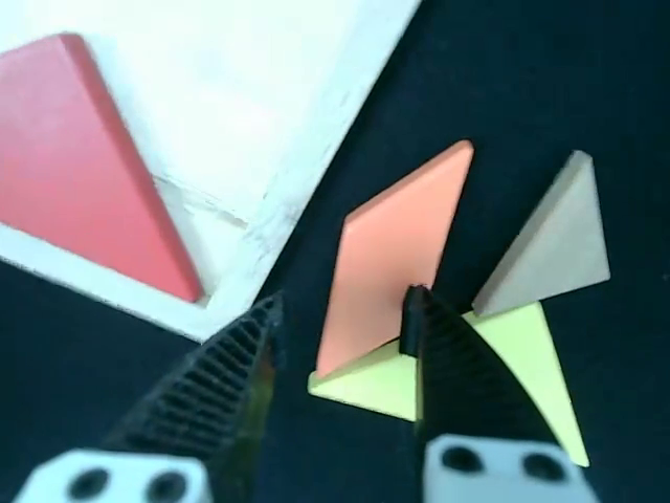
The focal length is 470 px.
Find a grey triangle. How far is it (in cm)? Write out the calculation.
Position in the image: (550, 240)
Edge pixels: (522, 228), (602, 281)
Size in the image = √((602 − 522)² + (281 − 228)²) = 96 px
Physical size ≈ 2.7 cm
Depth = focal length × physical size / size in the image = 470 × 2.7 / 96 = 13.2 cm
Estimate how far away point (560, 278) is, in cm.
12.9
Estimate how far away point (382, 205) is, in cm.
12.4
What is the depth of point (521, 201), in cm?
12.9
